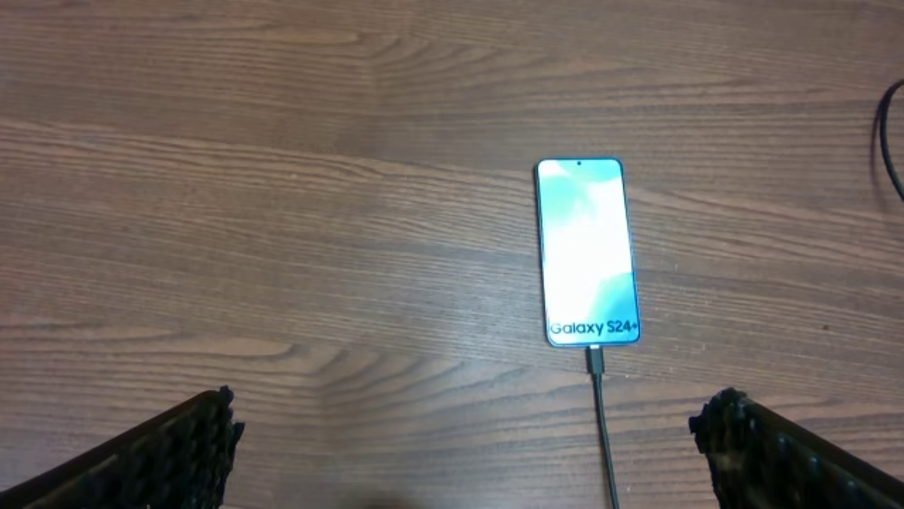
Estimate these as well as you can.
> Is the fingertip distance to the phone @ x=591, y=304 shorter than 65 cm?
Yes.
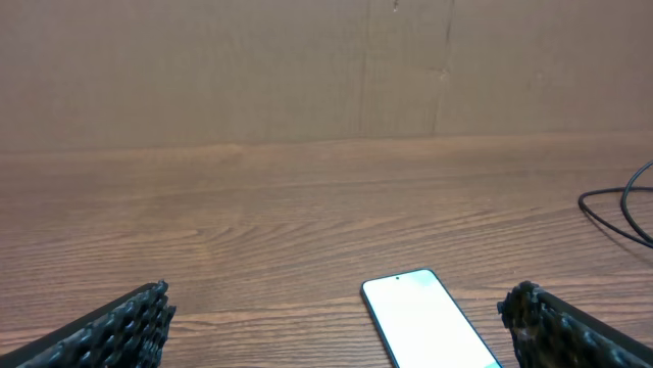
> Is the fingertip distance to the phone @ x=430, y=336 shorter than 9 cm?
No.
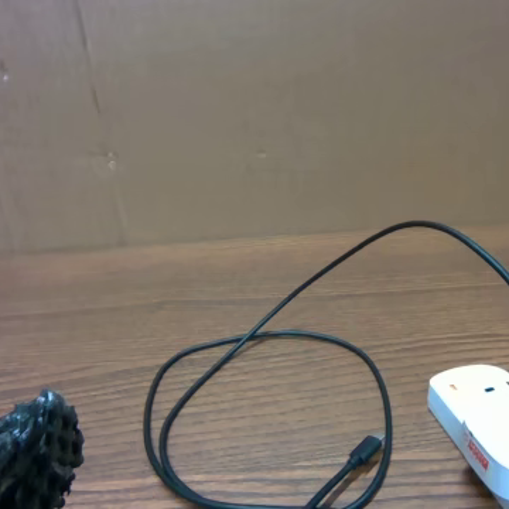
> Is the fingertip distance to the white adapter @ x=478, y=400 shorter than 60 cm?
Yes.
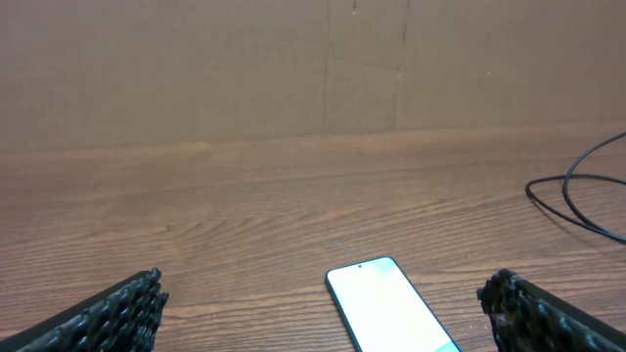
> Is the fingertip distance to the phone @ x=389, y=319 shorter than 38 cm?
Yes.
